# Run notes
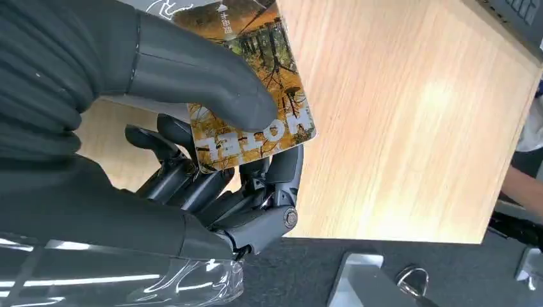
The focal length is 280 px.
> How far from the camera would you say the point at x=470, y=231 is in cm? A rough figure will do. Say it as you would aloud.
forty-two centimetres
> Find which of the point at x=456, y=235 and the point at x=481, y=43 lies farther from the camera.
the point at x=456, y=235
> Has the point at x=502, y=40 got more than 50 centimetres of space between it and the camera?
no
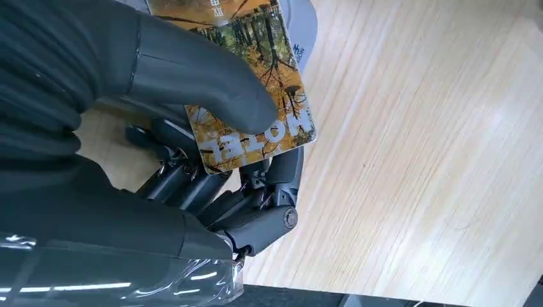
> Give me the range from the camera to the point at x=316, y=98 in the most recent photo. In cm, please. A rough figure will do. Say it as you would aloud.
twenty-nine centimetres
